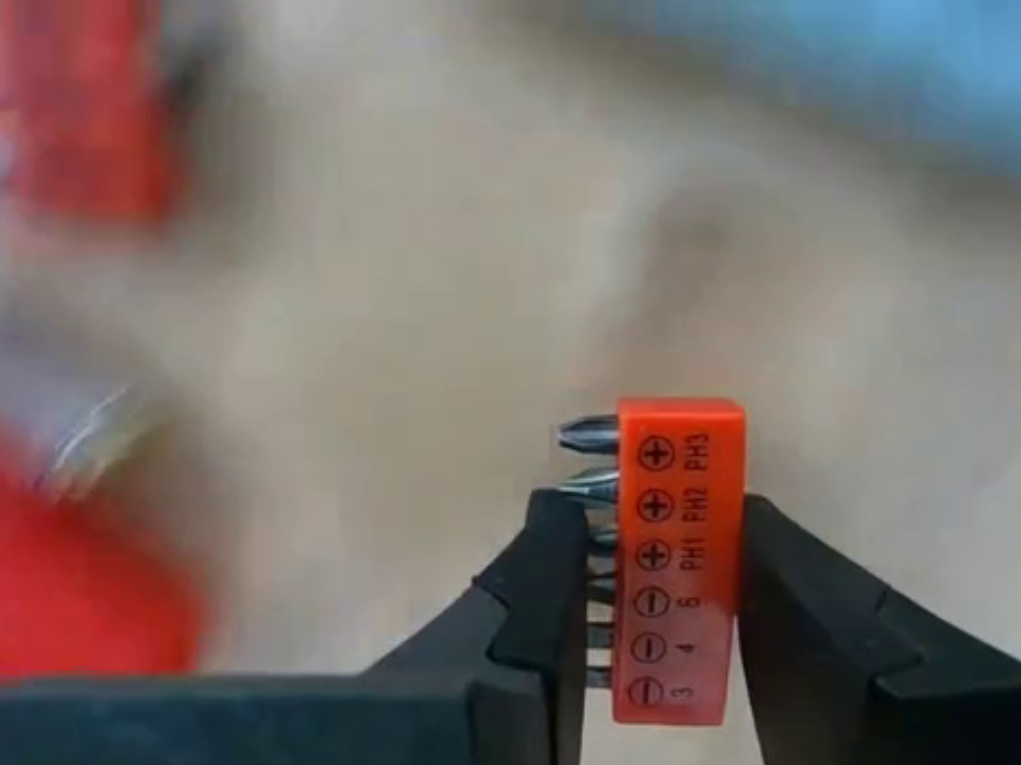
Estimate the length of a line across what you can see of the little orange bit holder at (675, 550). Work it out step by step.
Physical span ≈ 4.5 cm
Opposite edges: (651, 400), (651, 722)
Span in pixels = 722 − 400 = 322 px
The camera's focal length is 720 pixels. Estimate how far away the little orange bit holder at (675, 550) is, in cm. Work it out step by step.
Distance from the camera = focal length × physical span ÷ span in pixels = 720 × 4.5 ÷ 322 = 10.1 cm
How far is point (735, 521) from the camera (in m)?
0.096
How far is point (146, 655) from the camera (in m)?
0.100
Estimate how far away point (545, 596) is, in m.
0.073
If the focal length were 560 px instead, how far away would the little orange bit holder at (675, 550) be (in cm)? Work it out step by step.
Distance from the camera = focal length × physical span ÷ span in pixels = 560 × 4.5 ÷ 322 = 7.8 cm
